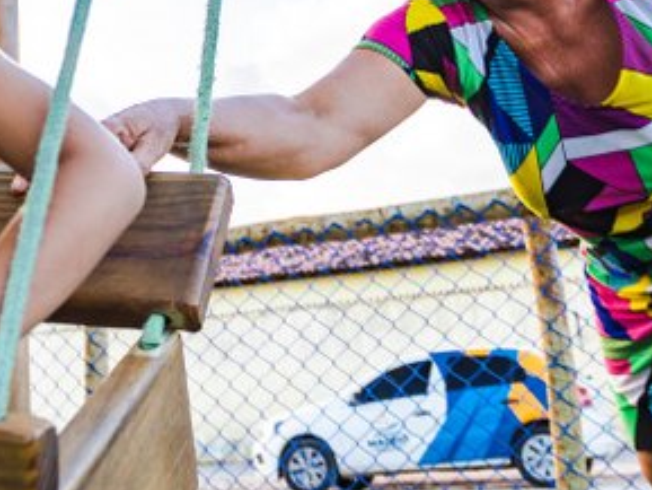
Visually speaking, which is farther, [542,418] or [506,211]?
[542,418]

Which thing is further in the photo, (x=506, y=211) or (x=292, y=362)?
(x=292, y=362)

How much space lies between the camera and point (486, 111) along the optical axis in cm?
190

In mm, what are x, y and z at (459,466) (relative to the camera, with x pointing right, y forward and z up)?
(1449, 11680, -2492)

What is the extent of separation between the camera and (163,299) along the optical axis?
3.53ft

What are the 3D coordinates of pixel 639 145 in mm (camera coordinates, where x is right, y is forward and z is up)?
(516, 1715, 172)

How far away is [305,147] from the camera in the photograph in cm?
175

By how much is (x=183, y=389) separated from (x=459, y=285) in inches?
574

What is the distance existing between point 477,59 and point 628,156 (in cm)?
33

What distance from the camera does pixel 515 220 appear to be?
11.0 feet

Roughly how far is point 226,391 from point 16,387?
14261 millimetres

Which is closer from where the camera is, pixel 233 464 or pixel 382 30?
pixel 382 30

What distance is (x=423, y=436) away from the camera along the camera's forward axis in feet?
38.9

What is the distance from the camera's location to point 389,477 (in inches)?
491

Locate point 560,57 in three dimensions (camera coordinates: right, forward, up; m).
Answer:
(0.42, 1.83, 0.35)

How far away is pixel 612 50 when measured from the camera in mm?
1767

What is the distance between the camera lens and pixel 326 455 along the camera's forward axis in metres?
12.0

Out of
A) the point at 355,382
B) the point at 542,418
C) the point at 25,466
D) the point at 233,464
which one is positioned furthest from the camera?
the point at 233,464

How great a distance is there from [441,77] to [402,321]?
609 inches

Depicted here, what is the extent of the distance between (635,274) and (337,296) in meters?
14.4

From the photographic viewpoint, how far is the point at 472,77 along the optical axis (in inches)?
73.4

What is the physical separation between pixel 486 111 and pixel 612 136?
0.83 ft

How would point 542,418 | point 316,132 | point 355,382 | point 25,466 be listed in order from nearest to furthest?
point 25,466
point 316,132
point 542,418
point 355,382
